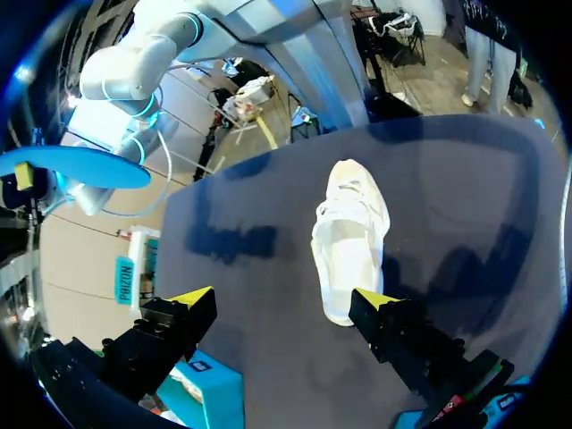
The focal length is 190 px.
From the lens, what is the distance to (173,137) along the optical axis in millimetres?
1879

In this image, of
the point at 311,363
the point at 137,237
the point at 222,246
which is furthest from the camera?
the point at 137,237

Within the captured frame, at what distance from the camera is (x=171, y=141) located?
1856 mm

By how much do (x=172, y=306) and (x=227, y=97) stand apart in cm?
271.4

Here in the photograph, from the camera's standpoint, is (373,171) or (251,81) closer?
(373,171)

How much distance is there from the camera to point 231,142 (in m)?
2.083

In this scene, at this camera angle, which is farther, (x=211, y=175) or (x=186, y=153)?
(x=186, y=153)

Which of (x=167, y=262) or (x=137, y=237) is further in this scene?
(x=137, y=237)

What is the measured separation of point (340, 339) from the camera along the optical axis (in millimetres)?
293

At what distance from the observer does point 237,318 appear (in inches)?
17.11

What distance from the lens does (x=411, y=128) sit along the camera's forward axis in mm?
319

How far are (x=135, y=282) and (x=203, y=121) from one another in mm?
2189

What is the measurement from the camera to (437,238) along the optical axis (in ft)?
0.824

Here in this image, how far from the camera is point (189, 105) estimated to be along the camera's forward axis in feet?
6.435

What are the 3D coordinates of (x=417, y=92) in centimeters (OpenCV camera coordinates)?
(110.3, -104.6, 100.0)

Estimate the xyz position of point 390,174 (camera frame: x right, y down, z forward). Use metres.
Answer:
(0.212, -0.089, 0.330)

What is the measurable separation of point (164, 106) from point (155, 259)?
1.790m

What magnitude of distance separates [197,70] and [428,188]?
2.927m

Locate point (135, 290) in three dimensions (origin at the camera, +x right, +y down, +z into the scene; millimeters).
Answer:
(-1300, 628, 1178)

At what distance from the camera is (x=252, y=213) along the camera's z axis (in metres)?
0.501

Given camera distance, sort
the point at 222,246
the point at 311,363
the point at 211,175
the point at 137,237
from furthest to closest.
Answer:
the point at 137,237, the point at 211,175, the point at 222,246, the point at 311,363

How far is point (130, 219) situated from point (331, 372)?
2108mm

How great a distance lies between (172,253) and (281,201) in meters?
0.571
